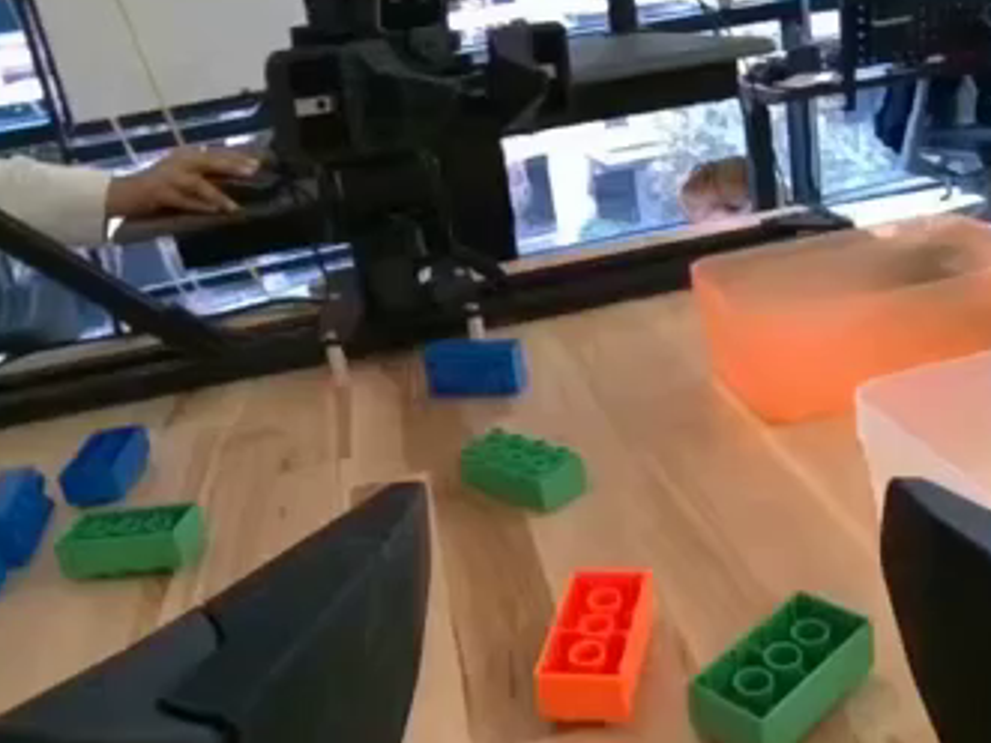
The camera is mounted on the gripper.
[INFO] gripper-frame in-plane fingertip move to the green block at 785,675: 0.06 m right, 0.16 m down.
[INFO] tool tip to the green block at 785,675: 0.24 m.
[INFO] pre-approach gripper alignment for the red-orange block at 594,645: 0.00 m left, 0.17 m down.
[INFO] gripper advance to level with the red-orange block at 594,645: 0.20 m.
